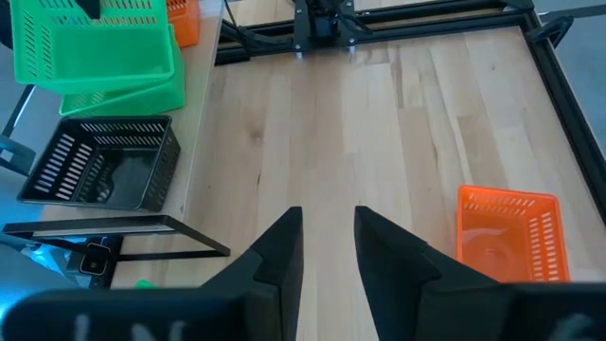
If the robot moves its gripper to the right, does the gripper move away from the black basket at (106, 165)? (Y/N)
Answer:
Y
From the gripper, is the orange basket at (509, 233) toward the right or left edge of the image?
Answer:
right
With respect to the orange basket at (509, 233), does the black basket at (106, 165) appear down or up in the frame?
Answer:
up
